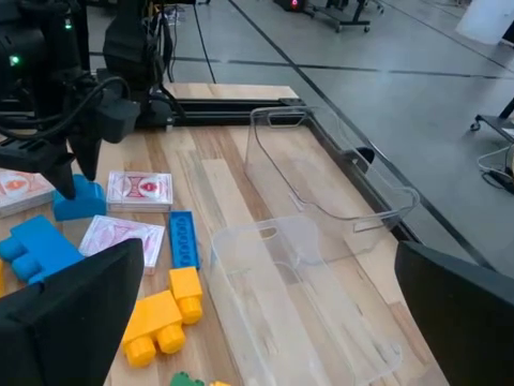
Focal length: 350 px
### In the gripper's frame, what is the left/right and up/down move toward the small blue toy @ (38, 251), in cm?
Aligning the claw with the small blue toy @ (38, 251) in the gripper's frame takes 23.4 cm to the left and 13.9 cm down.

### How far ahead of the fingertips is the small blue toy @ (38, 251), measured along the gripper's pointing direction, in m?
It's 0.243 m.

